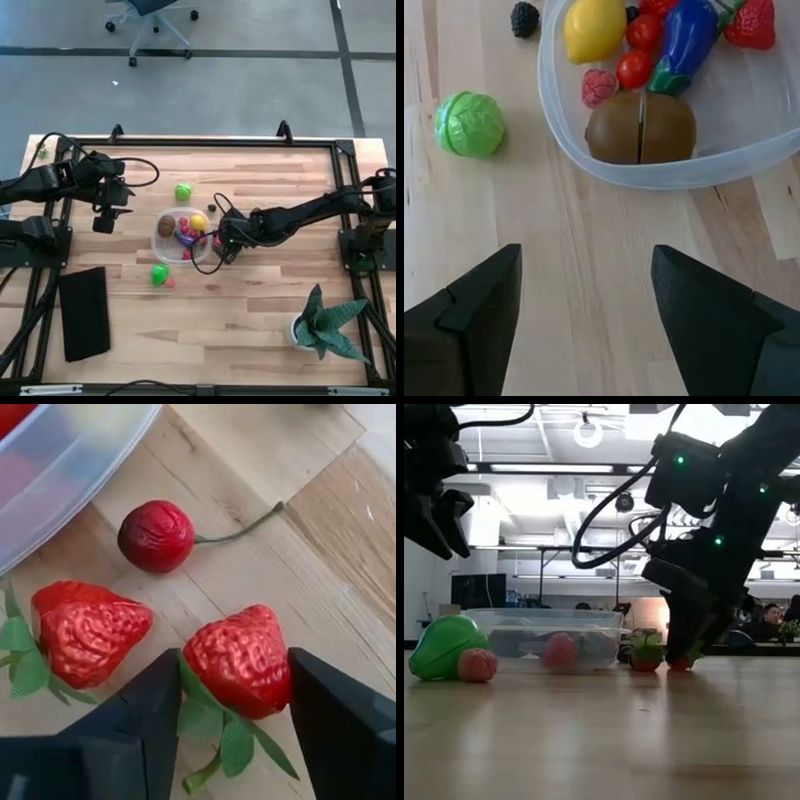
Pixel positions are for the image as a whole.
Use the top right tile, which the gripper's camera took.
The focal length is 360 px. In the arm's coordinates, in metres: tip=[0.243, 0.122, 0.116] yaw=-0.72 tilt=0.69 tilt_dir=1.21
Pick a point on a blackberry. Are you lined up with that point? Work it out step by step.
Blackberry: pixel (524, 17)
Spot straight below the gripper: (635, 286)
Error right in the image ≈ -0.076 m
Error up in the image ≈ 0.218 m
Image right, in the arm's axes = (cos(yaw), sin(yaw)) = (cos(-0.72), sin(-0.72)) = (0.752, -0.659)
Image up, in the arm's axes = (-sin(yaw), cos(yaw)) = (0.659, 0.752)
Move = error right × image right + error up × image up = -0.076 × (0.752, -0.659) + 0.218 × (0.659, 0.752) = (0.087, 0.214) m
Goal = tip + move = (0.243, 0.122) + (0.087, 0.214) = (0.330, 0.336) m
Distance to move = √(0.087² + 0.214²) = 0.231 m
Lined up (within 0.02 m)? 0.231 ≥ 0.02, so no
